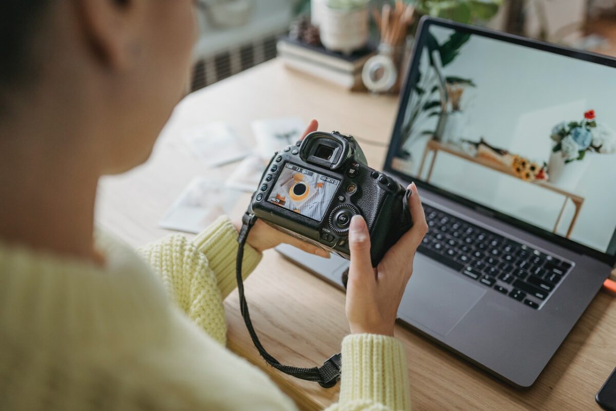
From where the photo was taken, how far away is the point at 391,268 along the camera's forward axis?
59cm

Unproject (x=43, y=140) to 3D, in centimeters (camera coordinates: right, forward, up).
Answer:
(-17, 34, 4)

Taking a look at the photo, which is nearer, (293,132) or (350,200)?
(350,200)

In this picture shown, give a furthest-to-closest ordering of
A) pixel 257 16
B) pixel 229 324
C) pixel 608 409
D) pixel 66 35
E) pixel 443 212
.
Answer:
pixel 257 16
pixel 443 212
pixel 229 324
pixel 608 409
pixel 66 35

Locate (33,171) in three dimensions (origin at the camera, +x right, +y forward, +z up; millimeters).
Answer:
(-183, 340, 22)

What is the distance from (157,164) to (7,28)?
2.28 feet

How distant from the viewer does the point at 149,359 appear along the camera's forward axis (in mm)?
349

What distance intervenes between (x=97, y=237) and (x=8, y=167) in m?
0.14

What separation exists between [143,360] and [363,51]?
108 centimetres

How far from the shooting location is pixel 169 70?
1.33ft

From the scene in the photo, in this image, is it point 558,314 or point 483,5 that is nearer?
point 558,314

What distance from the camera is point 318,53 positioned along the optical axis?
127cm

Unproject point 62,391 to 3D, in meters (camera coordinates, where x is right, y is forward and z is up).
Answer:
(-0.16, 0.33, -0.12)

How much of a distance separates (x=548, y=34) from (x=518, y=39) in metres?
1.10

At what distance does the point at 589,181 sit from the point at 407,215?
285 millimetres

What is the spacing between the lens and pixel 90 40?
0.34m

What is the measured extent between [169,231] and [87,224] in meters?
0.43

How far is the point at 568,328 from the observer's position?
0.63 metres

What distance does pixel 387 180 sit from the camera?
1.95 feet

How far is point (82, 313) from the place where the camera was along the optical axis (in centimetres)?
33

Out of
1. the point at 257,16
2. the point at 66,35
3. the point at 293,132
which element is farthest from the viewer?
the point at 257,16

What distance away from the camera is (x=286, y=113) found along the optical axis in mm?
1154

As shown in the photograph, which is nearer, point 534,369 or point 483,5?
point 534,369
